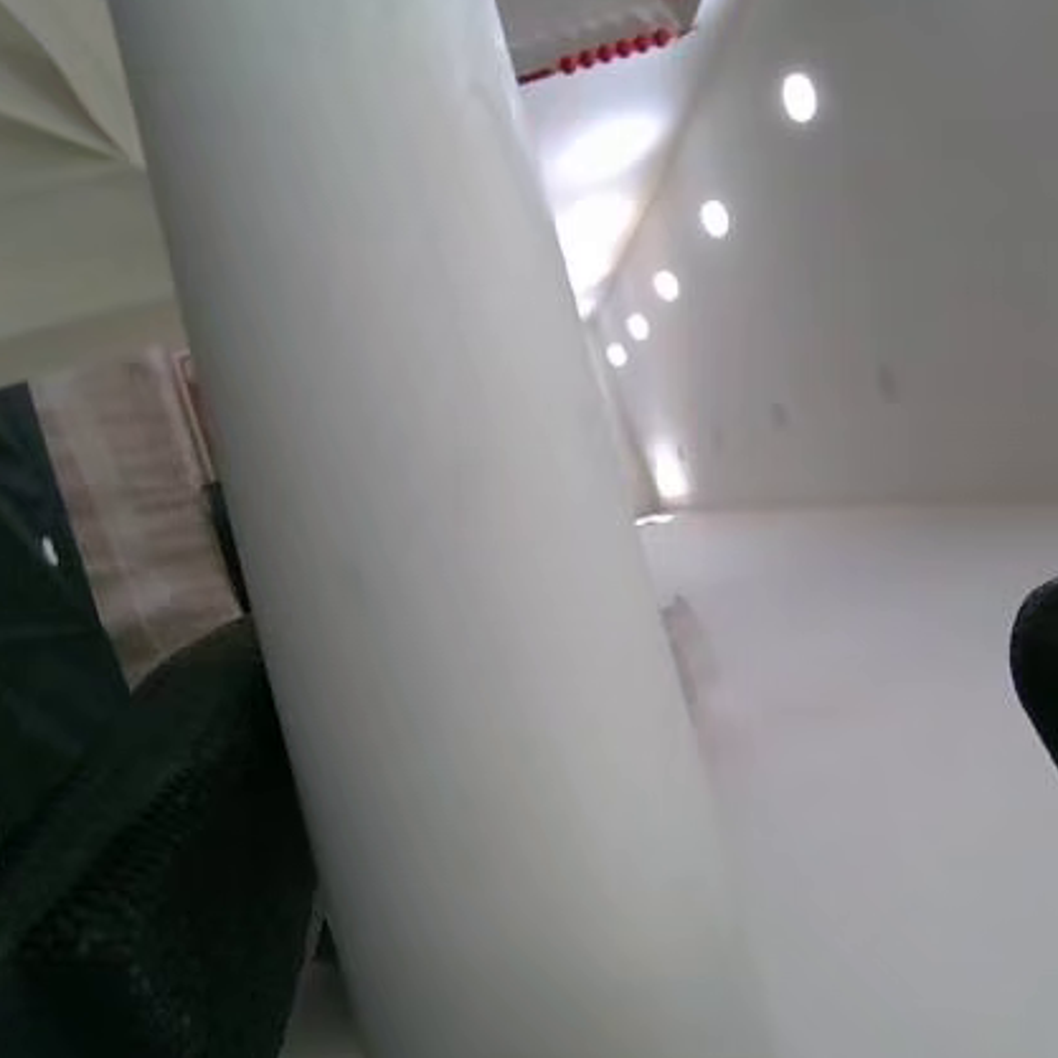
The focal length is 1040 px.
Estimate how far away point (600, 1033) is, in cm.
6.8
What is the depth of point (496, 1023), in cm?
6.8
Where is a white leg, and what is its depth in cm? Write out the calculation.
Pixel: (478, 688)
Opposite edges: (250, 572), (616, 479)
Apparent size = √((616 - 250)² + (572 - 479)²) = 378 px
Real size ≈ 2.6 cm
Distance from the camera = focal length · real size / apparent size = 1040 · 2.6 / 378 = 7.2 cm
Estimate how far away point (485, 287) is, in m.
0.068
